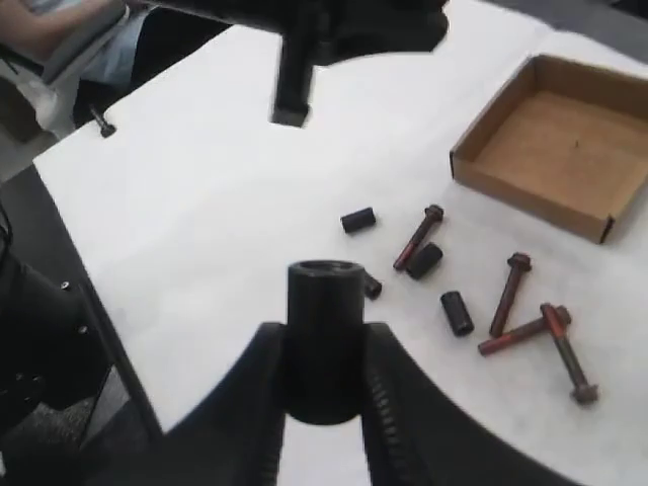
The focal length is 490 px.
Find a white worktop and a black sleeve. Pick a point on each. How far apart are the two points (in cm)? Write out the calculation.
White worktop: at (204, 203), depth ≈ 58.8 cm
Black sleeve: at (324, 305), depth ≈ 10.6 cm
Offset across the image ≈ 14.7 cm
Depth offset = 58.8 - 10.6 = 48.2 cm
Distance = sqrt(offset across the image^2 + depth offset^2) = sqrt(14.7^2 + 48.2^2) = 50.4 cm
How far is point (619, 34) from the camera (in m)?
0.572
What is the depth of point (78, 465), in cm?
43.9
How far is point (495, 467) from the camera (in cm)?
6.4
